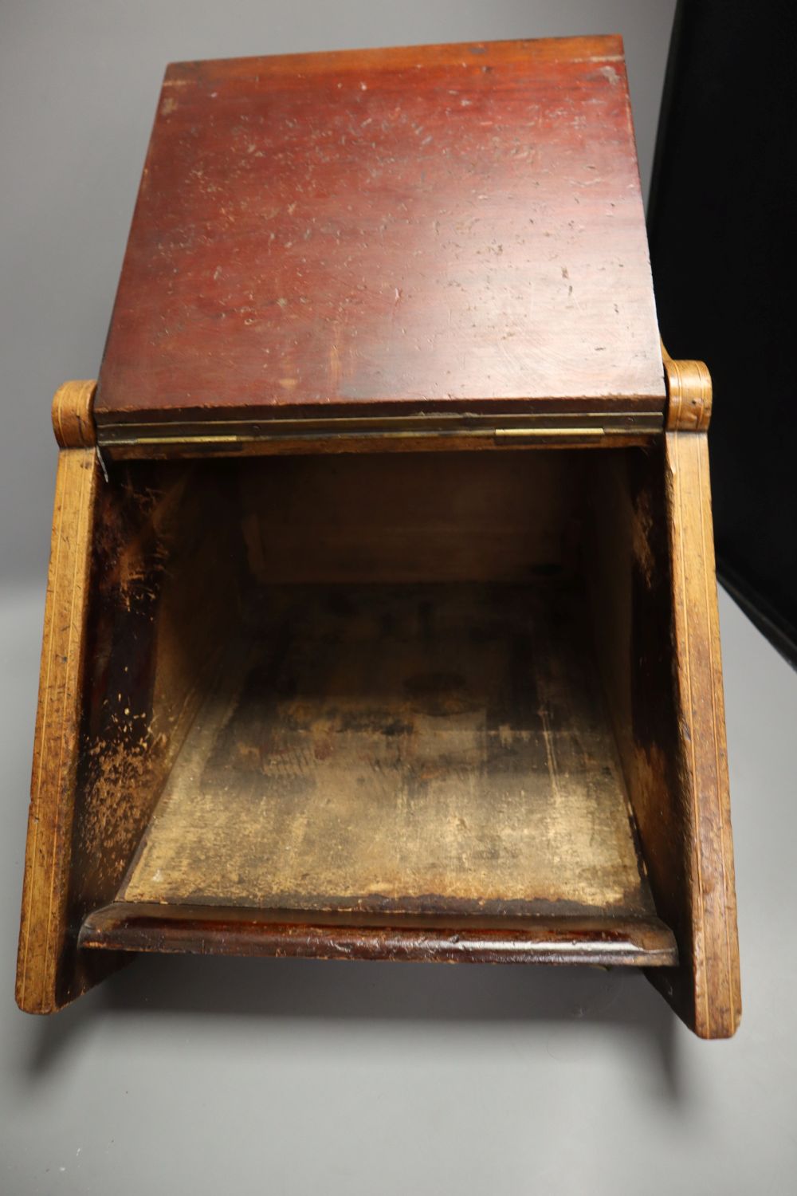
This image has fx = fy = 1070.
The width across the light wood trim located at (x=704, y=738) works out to 2.1 cm.
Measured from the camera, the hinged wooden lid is 65.7 cm away.
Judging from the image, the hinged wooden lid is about 31.9 cm long.
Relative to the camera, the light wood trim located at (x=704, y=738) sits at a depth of 58.6 cm.
